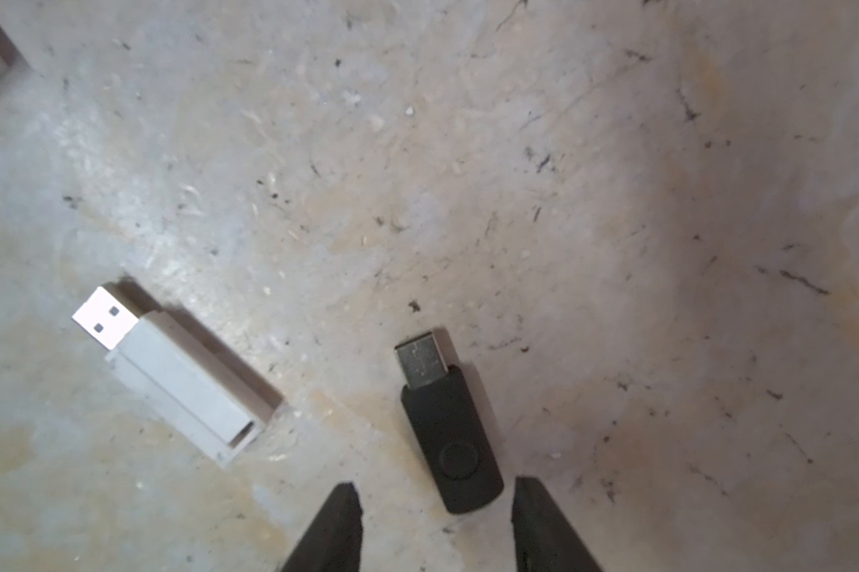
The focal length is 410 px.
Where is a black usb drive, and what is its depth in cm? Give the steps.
Position in the image: (434, 396)
Edge pixels: (411, 339), (481, 506)
Size in the image = sqrt((481 - 411)^2 + (506 - 339)^2) = 181 px
True size ≈ 5.1 cm
Depth = focal length * true size / size in the image = 410 * 5.1 / 181 = 11.6 cm
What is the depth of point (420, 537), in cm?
13.2
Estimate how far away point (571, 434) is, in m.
0.13
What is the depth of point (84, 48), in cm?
9.9
